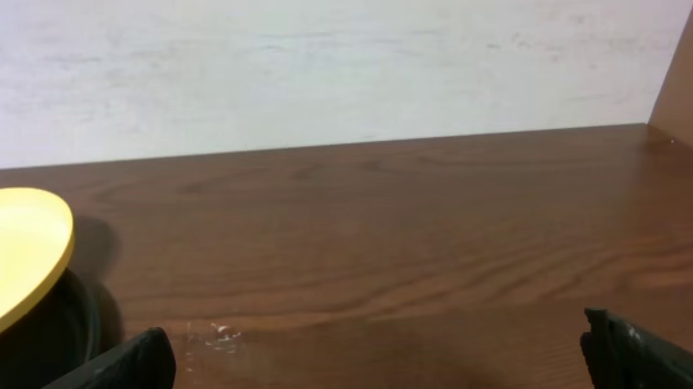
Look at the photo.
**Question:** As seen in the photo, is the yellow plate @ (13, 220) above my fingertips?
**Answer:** yes

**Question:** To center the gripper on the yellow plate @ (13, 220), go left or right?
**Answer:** left

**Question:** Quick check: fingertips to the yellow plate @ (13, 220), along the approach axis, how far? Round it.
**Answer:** 27 cm

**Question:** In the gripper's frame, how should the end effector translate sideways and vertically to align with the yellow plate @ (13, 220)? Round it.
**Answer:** left by 33 cm, then down by 11 cm

